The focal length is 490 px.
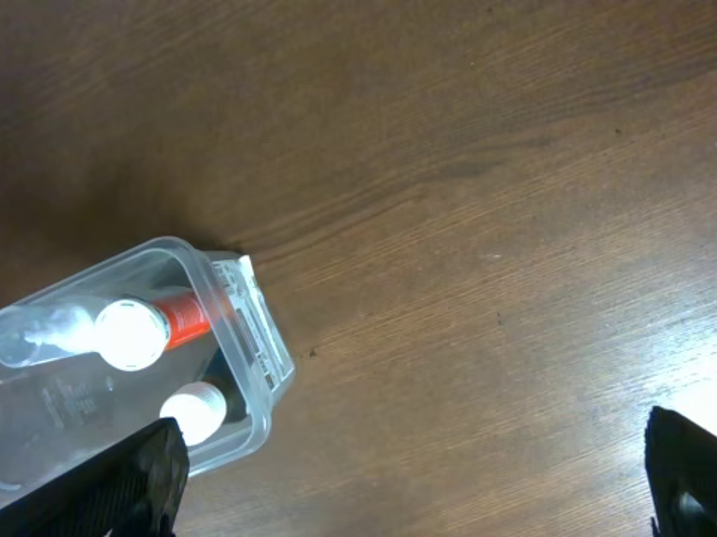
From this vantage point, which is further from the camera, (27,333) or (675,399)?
(675,399)

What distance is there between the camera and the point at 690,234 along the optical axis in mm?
316

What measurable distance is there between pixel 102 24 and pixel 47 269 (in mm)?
195

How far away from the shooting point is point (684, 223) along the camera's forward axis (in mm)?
316

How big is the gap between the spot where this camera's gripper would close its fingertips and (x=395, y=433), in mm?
287

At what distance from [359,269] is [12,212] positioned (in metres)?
0.283

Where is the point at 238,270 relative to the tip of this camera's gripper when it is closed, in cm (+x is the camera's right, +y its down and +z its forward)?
(-8.9, -3.3, 24.4)

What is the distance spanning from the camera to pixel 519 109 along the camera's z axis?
0.329 m

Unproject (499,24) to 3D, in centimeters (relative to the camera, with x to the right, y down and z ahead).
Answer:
(9.8, -16.9, 32.6)

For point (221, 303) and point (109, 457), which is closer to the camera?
point (109, 457)

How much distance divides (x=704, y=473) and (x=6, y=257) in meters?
0.479

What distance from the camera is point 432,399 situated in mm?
359

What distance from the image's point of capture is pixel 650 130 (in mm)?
314

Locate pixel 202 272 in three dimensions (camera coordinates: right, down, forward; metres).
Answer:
(-0.086, 0.002, 0.276)

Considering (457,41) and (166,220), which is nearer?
(457,41)

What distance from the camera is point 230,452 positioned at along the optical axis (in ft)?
0.929

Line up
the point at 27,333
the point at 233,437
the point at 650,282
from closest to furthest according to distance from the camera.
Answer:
the point at 27,333 → the point at 233,437 → the point at 650,282

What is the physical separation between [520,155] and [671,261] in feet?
0.422

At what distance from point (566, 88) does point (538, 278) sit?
0.435ft

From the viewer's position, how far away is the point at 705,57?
0.997 ft

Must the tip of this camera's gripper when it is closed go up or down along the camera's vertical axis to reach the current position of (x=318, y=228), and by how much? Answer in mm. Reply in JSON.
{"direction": "up", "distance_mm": 64}

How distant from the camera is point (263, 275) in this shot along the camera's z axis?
1.221 feet

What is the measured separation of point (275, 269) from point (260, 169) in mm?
75

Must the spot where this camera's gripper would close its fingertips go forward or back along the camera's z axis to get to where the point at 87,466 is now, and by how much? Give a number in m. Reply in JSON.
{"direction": "back", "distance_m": 0.019}

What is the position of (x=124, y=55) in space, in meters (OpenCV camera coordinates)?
(-0.175, -0.161, 0.377)

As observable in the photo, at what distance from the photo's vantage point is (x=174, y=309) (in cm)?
26.0

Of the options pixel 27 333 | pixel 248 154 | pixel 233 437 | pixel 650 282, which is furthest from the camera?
pixel 248 154
